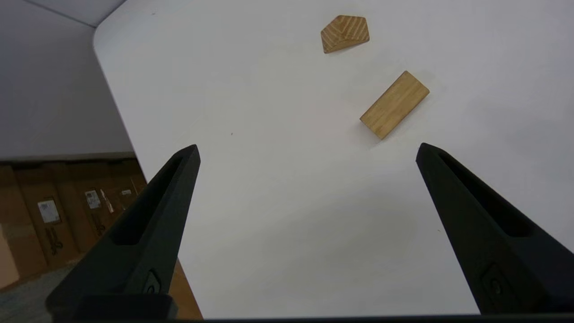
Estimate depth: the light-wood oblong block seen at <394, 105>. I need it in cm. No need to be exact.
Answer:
Approx. 26cm
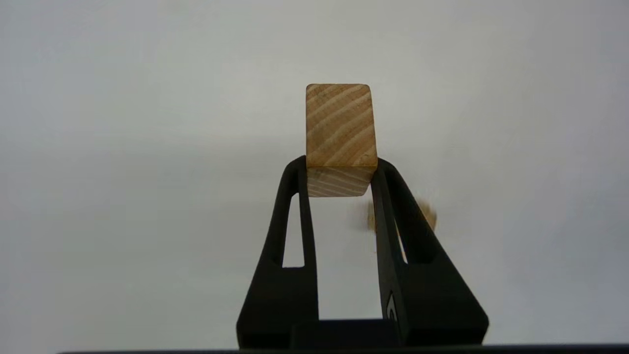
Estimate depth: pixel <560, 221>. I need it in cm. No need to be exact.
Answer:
Approx. 40cm
